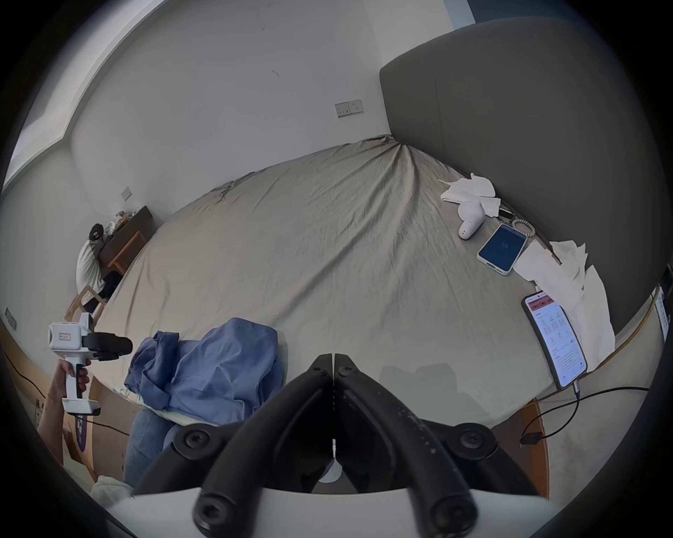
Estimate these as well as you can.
The spot at 299,354 sits 27.9 centimetres from the camera.
The spot at 437,315 sits 26.7 centimetres from the camera.
The spot at 298,274 sits 40.1 centimetres from the camera.
The spot at 364,242 sits 41.6 centimetres from the camera.
The spot at 275,318 sits 33.6 centimetres from the camera.
The spot at 428,191 sits 50.8 centimetres from the camera.
The spot at 428,191 and the spot at 364,242 sit about 28.3 centimetres from each other.
Looking through the camera, the spot at 326,338 is about 29.0 centimetres away.
